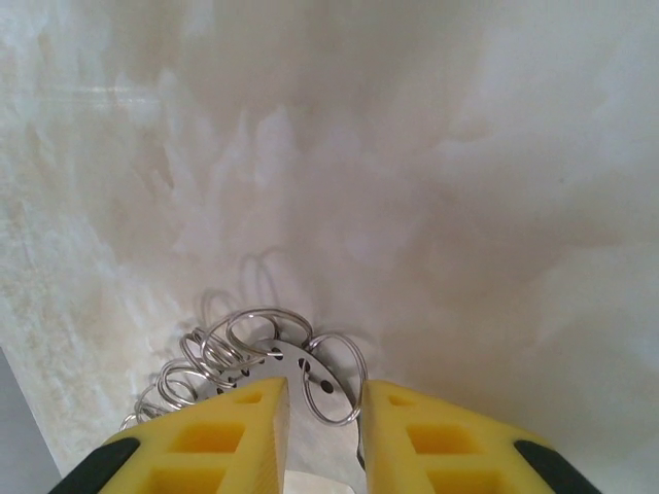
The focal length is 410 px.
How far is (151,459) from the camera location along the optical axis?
0.195 feet

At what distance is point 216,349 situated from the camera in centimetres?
13.9

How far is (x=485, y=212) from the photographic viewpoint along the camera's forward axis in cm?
7.5

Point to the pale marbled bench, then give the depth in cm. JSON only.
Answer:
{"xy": [463, 154], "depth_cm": 7.4}

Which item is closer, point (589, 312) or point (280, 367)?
point (589, 312)

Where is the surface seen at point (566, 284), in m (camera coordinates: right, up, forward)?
(0.042, -0.006, 0.070)

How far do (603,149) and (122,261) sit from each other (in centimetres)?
16.6

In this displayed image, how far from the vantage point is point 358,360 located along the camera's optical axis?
10.2 cm

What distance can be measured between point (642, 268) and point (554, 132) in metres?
0.025

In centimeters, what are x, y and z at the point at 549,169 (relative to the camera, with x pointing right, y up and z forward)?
(3.8, 1.3, 6.7)

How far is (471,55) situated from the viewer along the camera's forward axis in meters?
0.069

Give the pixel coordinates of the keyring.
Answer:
(279,355)

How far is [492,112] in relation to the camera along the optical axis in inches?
2.73

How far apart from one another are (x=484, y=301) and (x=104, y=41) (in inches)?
5.50

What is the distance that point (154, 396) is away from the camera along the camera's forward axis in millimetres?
182

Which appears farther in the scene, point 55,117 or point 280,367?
point 55,117

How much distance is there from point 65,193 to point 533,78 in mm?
192

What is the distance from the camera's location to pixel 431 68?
0.241 feet

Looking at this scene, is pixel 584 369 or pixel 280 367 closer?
pixel 584 369
